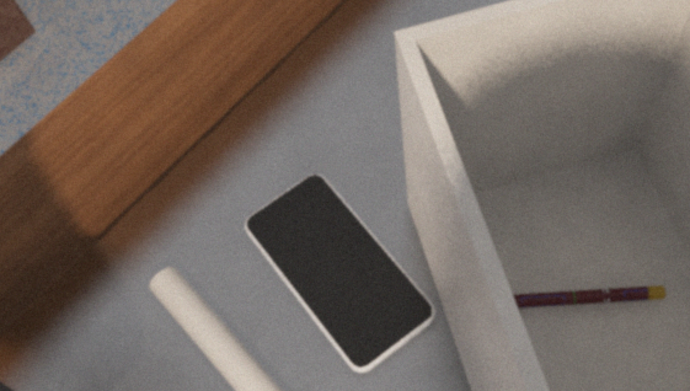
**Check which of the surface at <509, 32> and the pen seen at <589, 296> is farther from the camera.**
the pen seen at <589, 296>

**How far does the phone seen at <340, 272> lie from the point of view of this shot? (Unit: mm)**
647 mm

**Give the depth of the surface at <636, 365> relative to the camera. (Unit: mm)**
595 mm

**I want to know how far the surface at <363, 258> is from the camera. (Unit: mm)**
650 mm

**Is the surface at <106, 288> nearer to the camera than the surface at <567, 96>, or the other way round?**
the surface at <567, 96>

